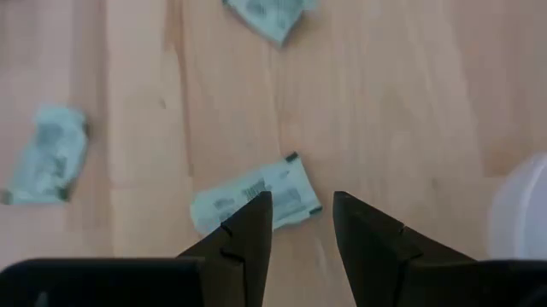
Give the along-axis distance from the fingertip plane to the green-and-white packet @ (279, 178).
3.0 cm

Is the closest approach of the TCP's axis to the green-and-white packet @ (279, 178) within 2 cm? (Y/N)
Y

